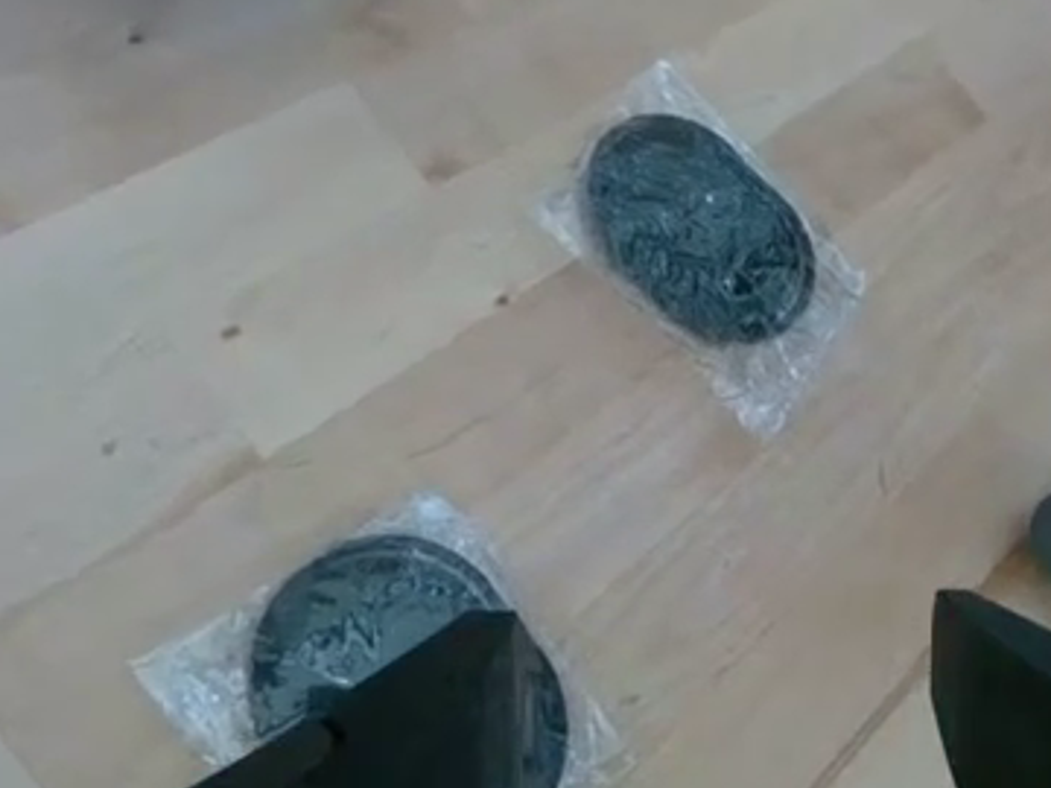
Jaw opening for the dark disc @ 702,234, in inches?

3.9in

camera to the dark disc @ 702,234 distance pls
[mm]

350mm

